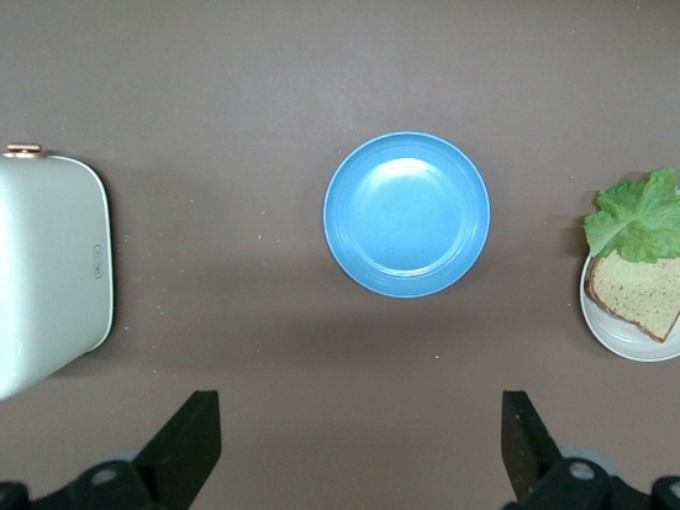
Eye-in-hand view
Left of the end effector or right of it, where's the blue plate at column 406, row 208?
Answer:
right
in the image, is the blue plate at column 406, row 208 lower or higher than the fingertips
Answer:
higher
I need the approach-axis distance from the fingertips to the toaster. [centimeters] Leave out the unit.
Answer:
29.0
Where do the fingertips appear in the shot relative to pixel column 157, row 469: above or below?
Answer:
above
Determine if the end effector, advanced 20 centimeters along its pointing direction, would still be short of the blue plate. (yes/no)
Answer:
yes
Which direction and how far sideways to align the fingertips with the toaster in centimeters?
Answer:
left 31.6
